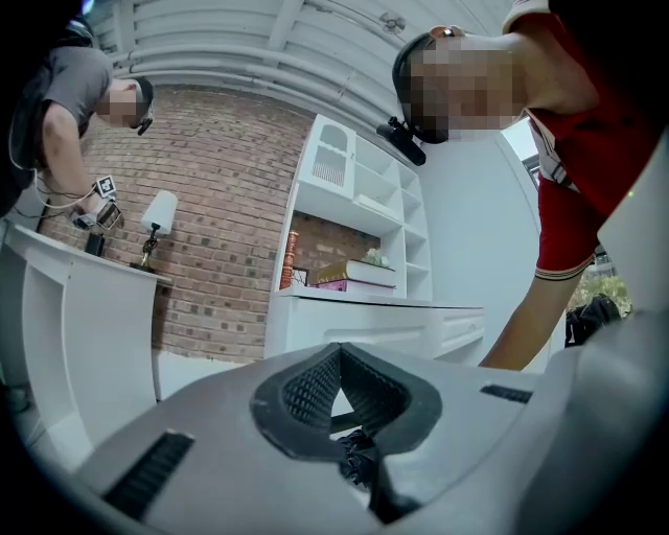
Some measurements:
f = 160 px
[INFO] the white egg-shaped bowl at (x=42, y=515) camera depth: Not visible
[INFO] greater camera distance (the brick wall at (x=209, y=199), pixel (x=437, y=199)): Pixel (x=437, y=199)
